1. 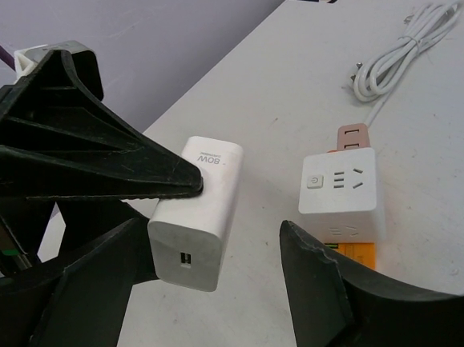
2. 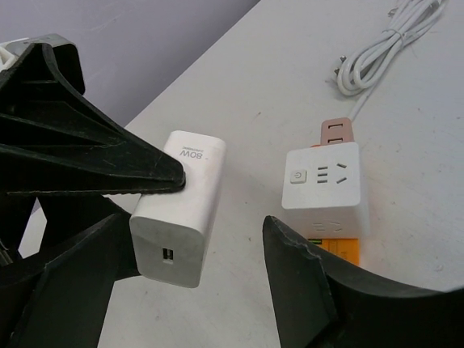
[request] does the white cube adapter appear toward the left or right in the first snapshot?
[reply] right
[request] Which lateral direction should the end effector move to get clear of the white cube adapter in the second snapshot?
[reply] left
